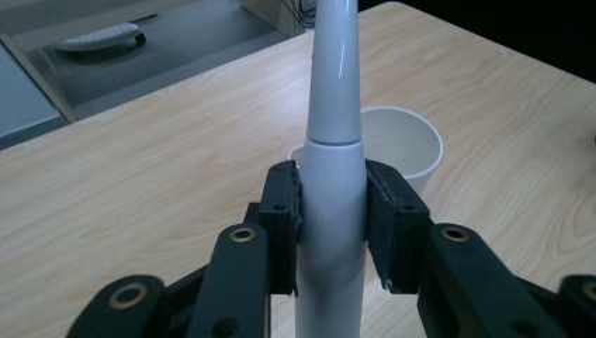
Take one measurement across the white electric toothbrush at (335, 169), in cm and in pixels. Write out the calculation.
True size ≈ 2.0 cm
Edge pixels: (299, 168), (365, 170)
Size in pixels = sqrt((365 - 299)^2 + (170 - 168)^2) = 66 px
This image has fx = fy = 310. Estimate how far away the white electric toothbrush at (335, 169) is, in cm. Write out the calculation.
Depth = focal length * true size / size in pixels = 310 * 2.0 / 66 = 9.4 cm
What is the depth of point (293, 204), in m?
0.080
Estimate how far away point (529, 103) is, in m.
0.402
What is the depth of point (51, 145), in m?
0.372
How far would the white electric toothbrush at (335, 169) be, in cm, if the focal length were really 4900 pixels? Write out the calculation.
Depth = focal length * true size / size in pixels = 4900 * 2.0 / 66 = 148.5 cm
